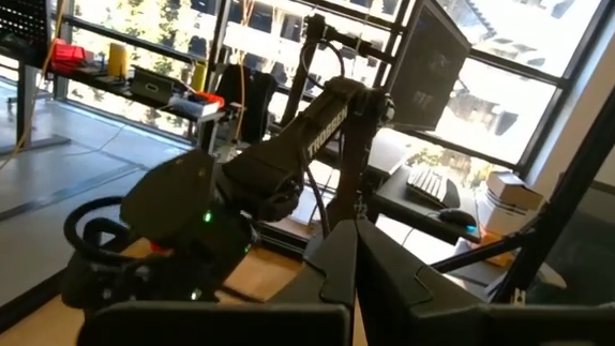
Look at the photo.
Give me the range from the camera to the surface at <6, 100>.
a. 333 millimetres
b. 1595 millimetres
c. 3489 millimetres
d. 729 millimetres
c
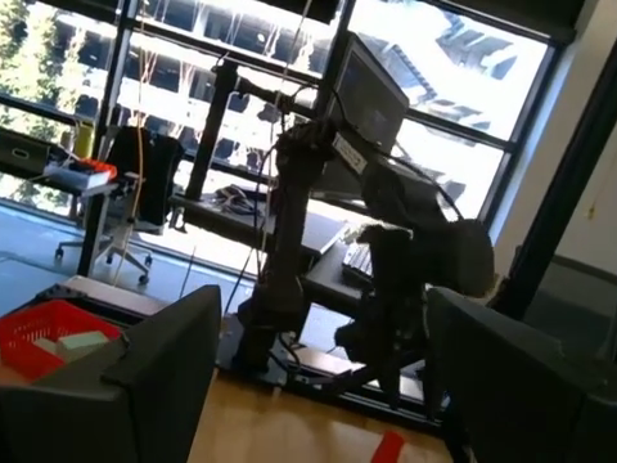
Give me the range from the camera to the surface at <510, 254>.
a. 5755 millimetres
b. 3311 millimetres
b
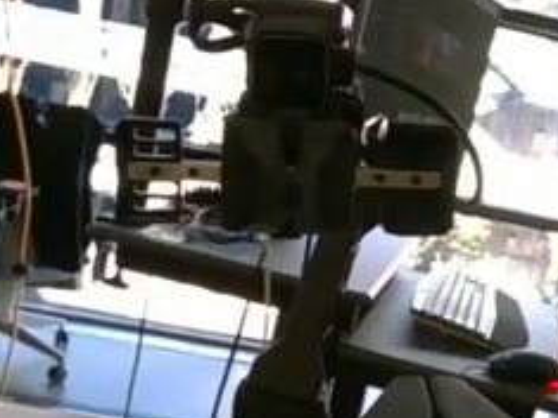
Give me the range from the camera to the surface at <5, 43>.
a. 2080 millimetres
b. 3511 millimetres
b
